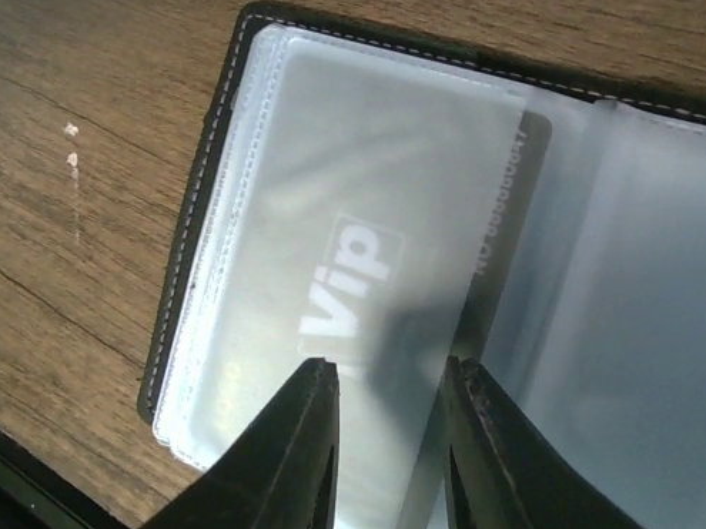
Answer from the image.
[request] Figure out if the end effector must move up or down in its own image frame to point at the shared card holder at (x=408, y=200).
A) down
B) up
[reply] B
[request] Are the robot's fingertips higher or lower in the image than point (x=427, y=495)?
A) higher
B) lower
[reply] A
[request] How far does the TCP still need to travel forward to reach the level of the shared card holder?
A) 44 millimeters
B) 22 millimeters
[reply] B
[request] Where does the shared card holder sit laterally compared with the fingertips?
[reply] Right by 3 millimeters
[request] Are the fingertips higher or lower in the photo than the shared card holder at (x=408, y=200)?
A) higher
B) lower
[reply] B
